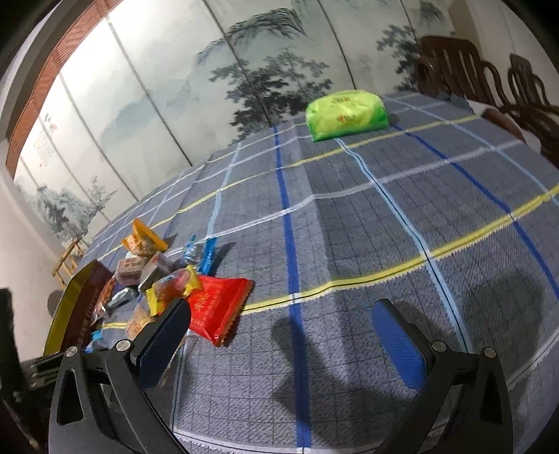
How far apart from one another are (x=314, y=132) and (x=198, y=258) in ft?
0.87

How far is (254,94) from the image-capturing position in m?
0.85

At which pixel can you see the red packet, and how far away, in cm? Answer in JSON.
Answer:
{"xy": [218, 307], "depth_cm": 16.0}

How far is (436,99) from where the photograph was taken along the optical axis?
32.8 cm

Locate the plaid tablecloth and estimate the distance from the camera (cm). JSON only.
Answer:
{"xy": [349, 227], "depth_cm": 17.9}

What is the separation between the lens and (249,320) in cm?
15.4

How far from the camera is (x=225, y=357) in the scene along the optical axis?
0.453 ft

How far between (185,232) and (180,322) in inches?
9.14

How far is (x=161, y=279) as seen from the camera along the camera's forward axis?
17.6 centimetres

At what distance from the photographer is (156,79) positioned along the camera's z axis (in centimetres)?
72.8

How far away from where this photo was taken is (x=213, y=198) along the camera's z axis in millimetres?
339

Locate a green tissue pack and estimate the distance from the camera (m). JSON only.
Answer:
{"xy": [346, 114], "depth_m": 0.289}

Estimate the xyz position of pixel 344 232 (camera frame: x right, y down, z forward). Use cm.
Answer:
(5.4, -0.3, 17.8)

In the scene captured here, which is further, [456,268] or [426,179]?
[426,179]

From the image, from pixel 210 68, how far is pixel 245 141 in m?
0.62

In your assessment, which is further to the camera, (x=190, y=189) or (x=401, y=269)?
(x=190, y=189)

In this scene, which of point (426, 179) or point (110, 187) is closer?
point (426, 179)

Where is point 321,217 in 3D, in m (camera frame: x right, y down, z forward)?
(0.039, -0.019, 0.203)

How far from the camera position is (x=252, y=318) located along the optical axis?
154mm

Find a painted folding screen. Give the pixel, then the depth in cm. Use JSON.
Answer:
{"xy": [245, 70], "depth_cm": 76.5}

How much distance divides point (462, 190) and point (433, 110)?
11.01 inches
